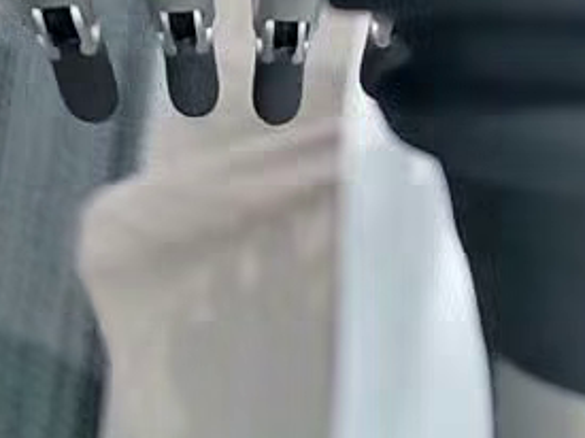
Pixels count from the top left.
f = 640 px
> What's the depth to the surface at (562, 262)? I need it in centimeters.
6.3 cm.
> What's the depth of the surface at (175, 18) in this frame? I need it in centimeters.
15.9 cm.
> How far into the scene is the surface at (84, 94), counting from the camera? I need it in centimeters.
16.8 cm.
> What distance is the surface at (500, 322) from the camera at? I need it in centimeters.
7.2 cm.
